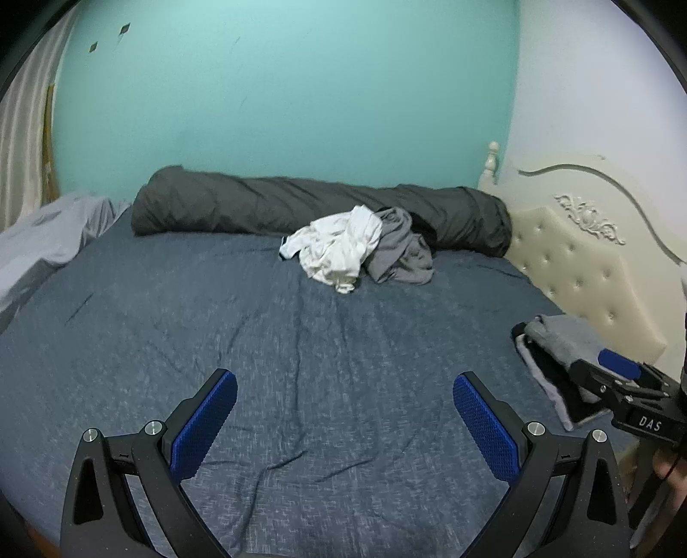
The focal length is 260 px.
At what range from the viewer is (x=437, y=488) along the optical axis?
0.315 metres

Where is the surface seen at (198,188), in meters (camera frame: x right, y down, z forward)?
(-0.578, -0.420, 0.876)

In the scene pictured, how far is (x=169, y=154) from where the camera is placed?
37.48 inches

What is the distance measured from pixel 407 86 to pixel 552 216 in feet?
2.804

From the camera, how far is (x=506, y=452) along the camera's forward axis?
5.9cm

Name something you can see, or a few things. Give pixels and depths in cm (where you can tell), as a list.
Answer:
- pale bedcover (47, 235)
- crumpled grey garment (402, 250): 86.6 cm
- blue bed sheet (258, 344): 54.0 cm
- crumpled white garment (337, 246): 81.1 cm
- cream tufted headboard (576, 265)
- rolled dark grey duvet (279, 205): 95.5 cm

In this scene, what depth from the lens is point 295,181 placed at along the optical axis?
1.057 metres

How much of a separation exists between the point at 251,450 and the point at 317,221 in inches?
31.83

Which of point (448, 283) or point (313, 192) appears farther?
point (313, 192)

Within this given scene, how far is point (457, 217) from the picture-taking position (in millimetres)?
1009

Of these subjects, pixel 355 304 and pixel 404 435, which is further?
pixel 355 304

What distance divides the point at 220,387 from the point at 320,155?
119.9 centimetres

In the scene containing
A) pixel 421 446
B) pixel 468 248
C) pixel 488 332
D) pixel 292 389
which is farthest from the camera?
pixel 468 248

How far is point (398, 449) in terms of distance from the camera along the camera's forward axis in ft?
1.255

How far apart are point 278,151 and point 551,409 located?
1.360 metres

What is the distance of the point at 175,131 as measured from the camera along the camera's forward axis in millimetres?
898

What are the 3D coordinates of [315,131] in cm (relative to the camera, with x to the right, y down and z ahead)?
(-12.7, -73.1, 102.3)

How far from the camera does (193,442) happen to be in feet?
0.217
